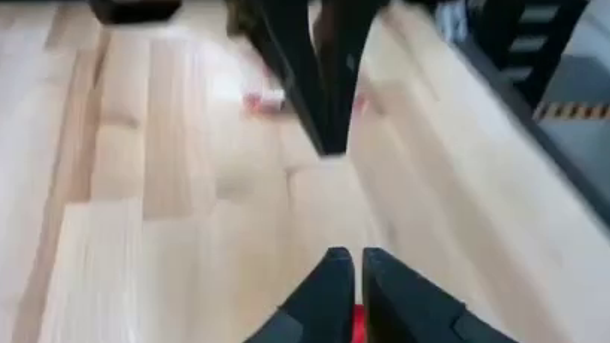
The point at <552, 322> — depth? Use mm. 241
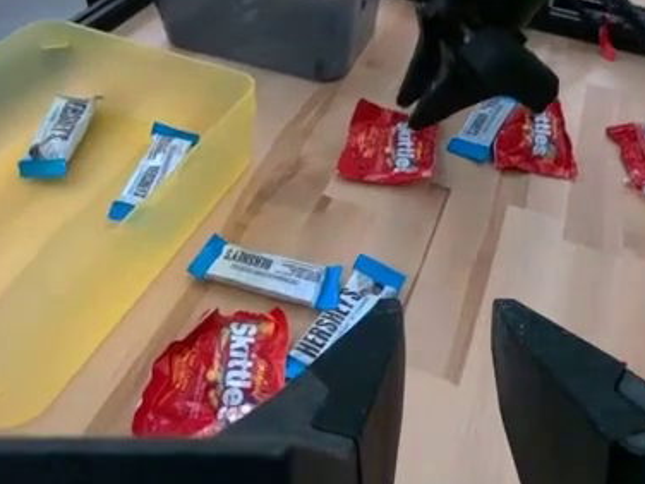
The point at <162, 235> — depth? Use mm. 350
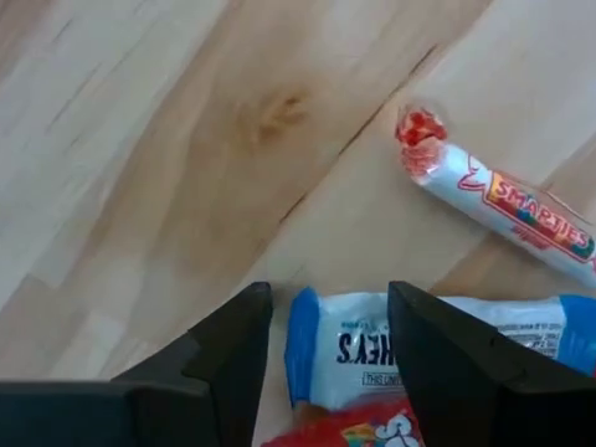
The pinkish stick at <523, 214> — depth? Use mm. 94
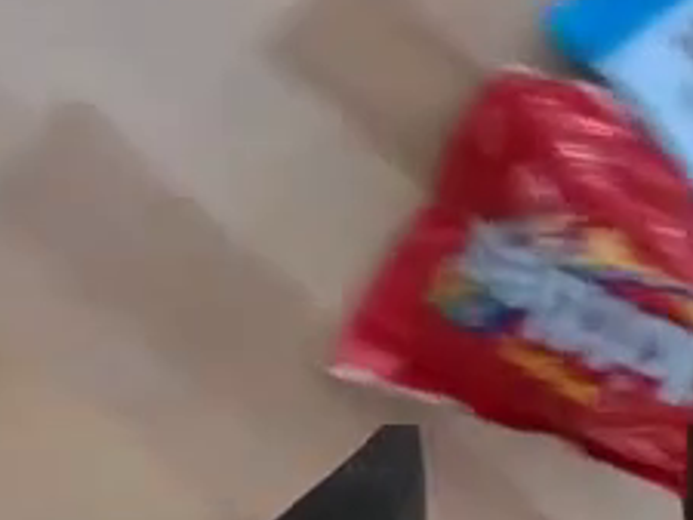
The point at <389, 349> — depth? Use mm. 193
